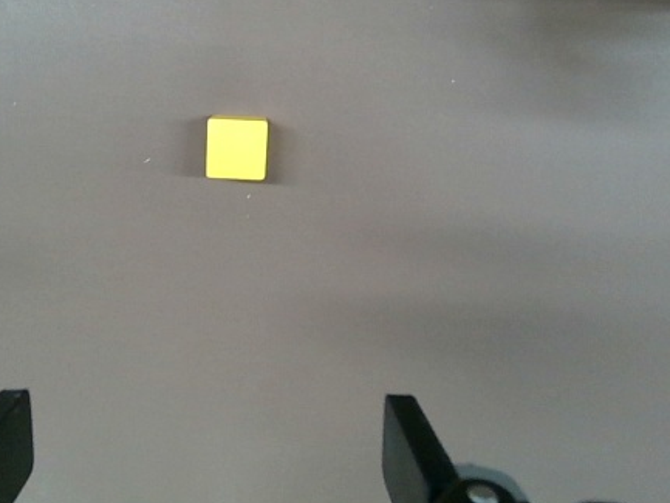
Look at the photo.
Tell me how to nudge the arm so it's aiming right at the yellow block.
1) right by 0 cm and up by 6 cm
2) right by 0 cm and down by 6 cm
1)
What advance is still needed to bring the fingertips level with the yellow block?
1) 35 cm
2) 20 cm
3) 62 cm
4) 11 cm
1)
